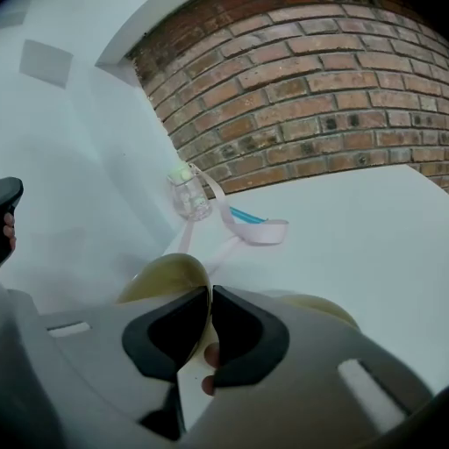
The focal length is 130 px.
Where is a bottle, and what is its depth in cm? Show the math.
Location: (191, 204)
Edges: (173, 199), (201, 186)
Size in the image = sqrt((201 - 173)**2 + (199 - 186)**2) = 31 px
Real size ~ 9.6 cm
Distance = focal length * real size / size in the image = 130 * 9.6 / 31 = 40.3 cm
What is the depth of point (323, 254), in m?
0.164
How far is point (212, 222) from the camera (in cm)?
38.0
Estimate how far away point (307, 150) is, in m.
0.310
